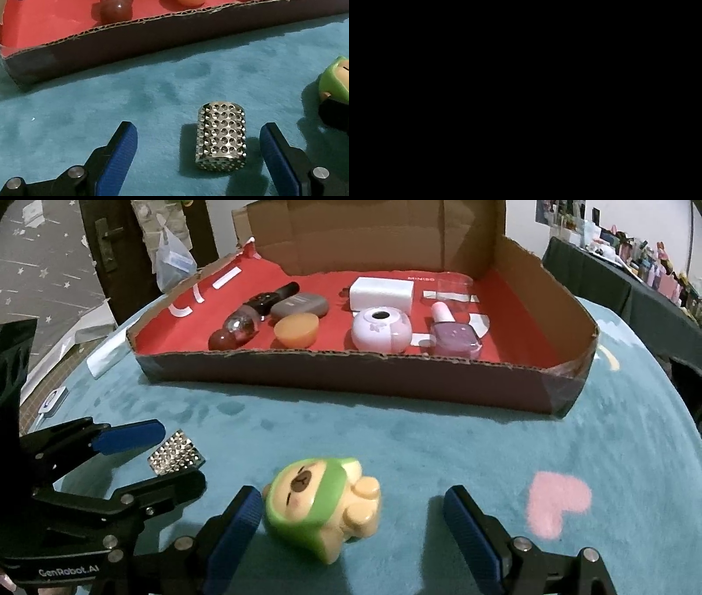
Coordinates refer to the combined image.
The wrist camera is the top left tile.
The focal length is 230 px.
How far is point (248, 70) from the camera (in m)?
0.16
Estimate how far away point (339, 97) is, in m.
0.12
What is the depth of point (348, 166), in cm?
11.2
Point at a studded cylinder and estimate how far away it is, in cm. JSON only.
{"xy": [222, 139], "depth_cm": 10.4}
